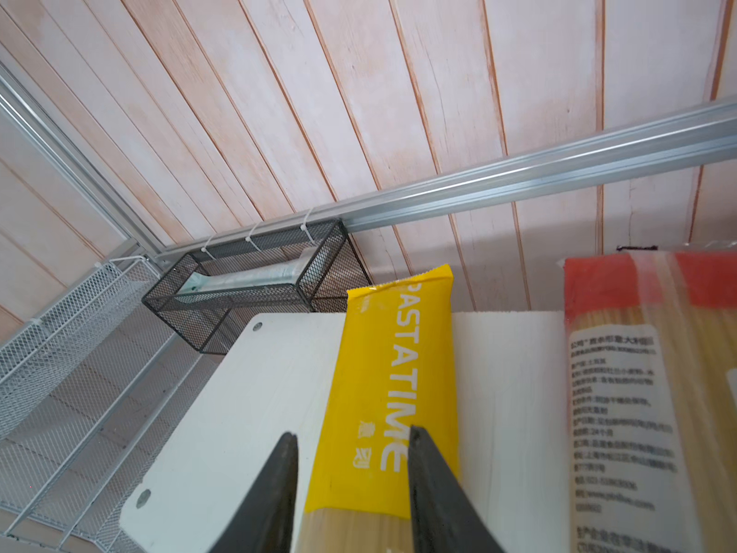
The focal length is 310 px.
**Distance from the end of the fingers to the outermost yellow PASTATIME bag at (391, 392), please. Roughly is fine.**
Approximately 3 inches.

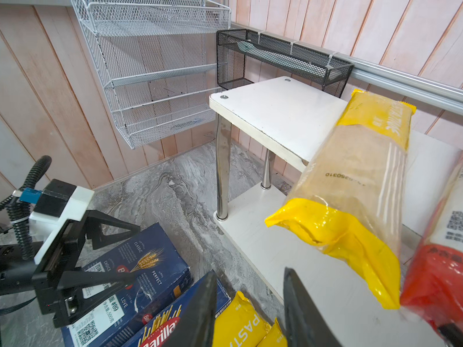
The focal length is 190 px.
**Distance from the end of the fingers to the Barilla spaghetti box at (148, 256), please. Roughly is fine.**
Approximately 15 inches.

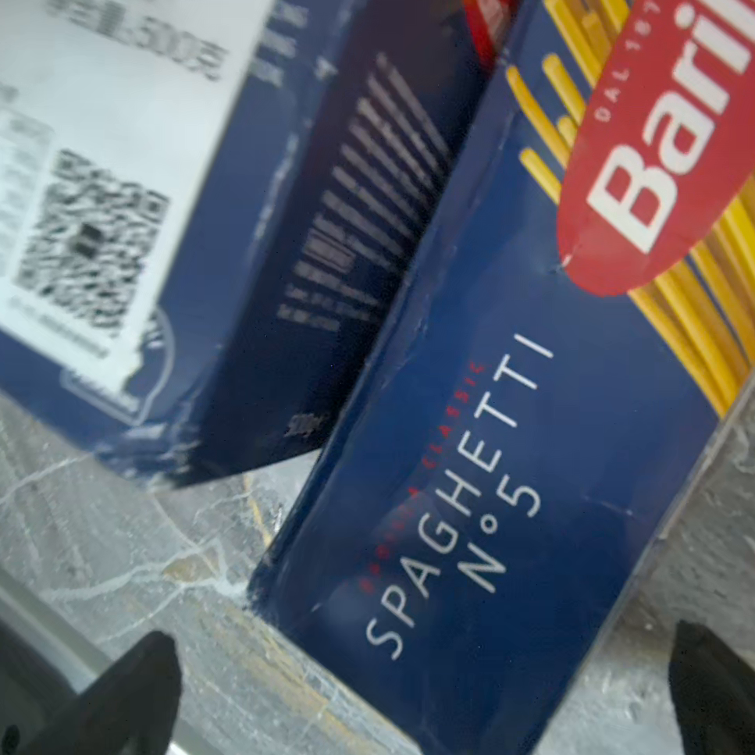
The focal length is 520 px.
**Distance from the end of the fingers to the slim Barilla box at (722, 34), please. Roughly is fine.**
Approximately 5 inches.

